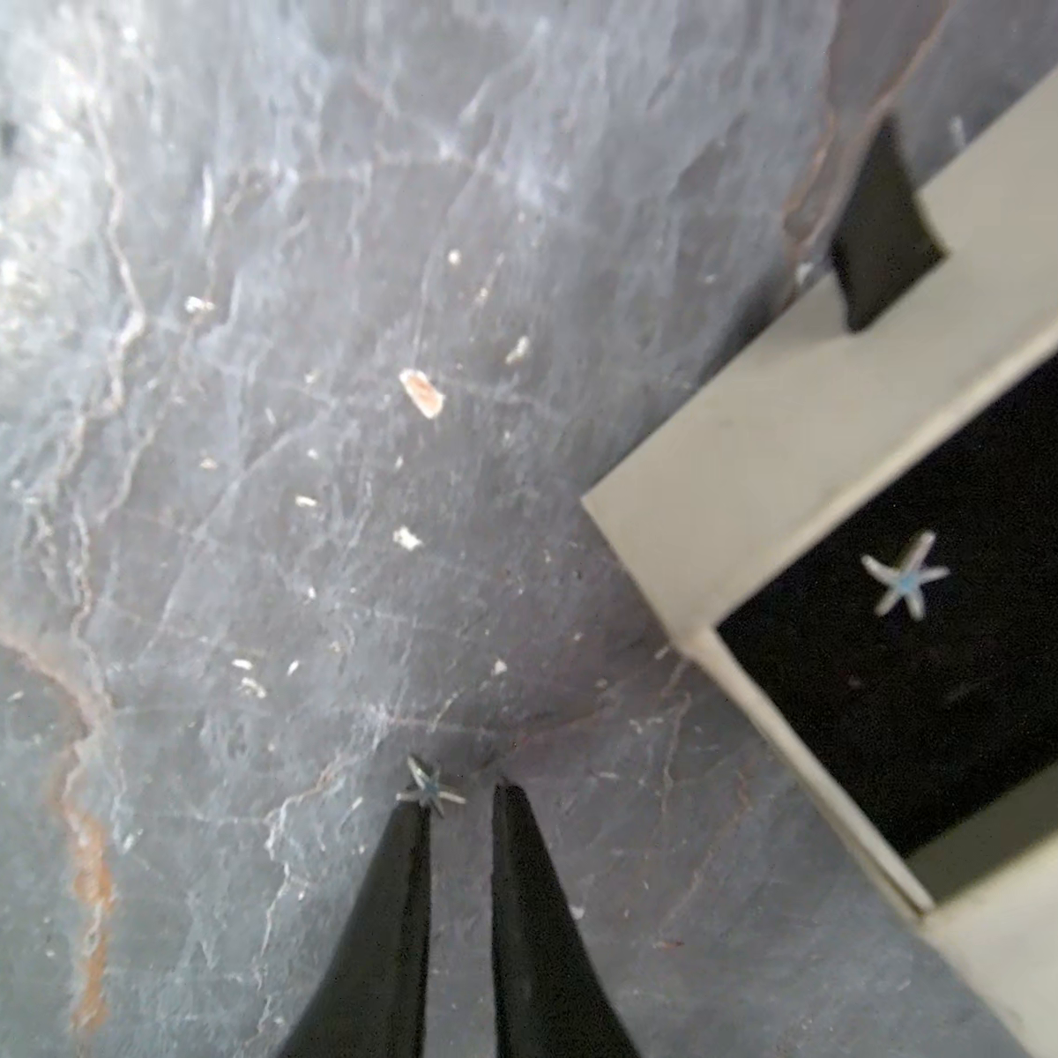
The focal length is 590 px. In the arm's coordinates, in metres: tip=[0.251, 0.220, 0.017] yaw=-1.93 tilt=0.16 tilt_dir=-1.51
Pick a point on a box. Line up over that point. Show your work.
Box: at (1049, 751)
Where the gripper would land: (448, 806)
Offset right in the image ~ 0.081 m
Offset up in the image ~ 0.024 m
Image right, in the arm's axes = (cos(yaw), sin(yaw)) = (cos(-1.93), sin(-1.93)) = (-0.352, -0.936)
Image up, in the arm's axes = (-sin(yaw), cos(yaw)) = (0.936, -0.352)
Move = offset right * image right + offset up * image up = 0.081 * (-0.352, -0.936) + 0.024 * (0.936, -0.352) = (-0.006, -0.084) m
New position = tip + move = (0.251, 0.220) + (-0.006, -0.084) = (0.245, 0.136) m
Distance to move = sqrt((-0.006)**2 + (-0.084)**2) = 0.084 m
Already lined up (within 0.02 m)? 0.084 >= 0.02, so no
